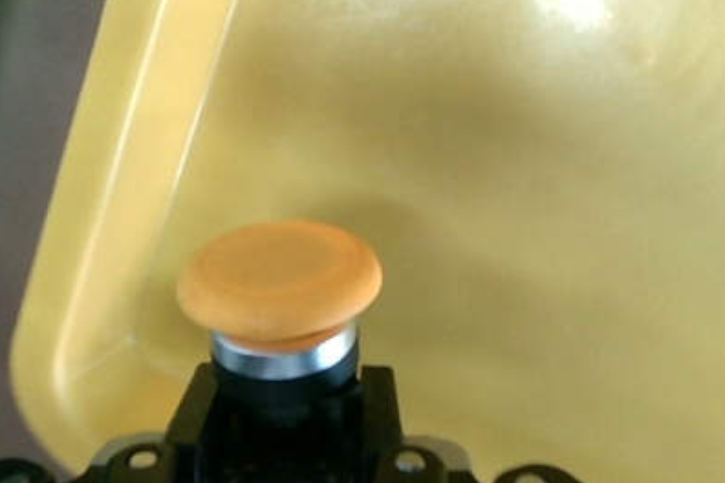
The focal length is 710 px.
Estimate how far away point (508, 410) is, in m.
0.213
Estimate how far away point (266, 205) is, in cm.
20.6
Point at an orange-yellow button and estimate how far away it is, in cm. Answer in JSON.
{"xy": [277, 282], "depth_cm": 13.7}
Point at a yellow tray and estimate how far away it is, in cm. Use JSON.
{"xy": [542, 2], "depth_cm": 18.6}
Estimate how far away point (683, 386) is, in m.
0.205
